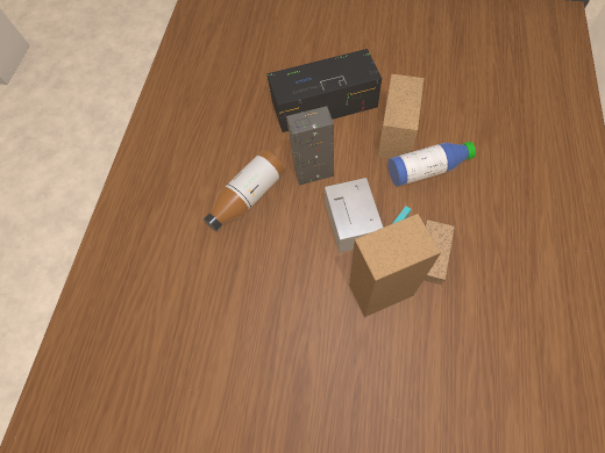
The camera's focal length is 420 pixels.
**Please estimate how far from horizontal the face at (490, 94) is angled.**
0 degrees

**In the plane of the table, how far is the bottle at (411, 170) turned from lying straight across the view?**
17 degrees

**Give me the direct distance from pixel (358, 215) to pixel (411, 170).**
13 centimeters

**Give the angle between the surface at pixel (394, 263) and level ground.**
1 degree

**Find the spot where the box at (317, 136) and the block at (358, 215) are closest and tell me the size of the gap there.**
5 centimeters

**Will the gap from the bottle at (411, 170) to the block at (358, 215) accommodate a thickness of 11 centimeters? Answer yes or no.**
no

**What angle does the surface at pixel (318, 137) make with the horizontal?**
90 degrees

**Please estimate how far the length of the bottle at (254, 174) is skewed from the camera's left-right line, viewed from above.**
50 degrees

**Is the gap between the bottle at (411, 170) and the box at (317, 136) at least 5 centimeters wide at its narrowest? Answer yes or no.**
yes

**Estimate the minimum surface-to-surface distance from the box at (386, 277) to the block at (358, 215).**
5 centimeters

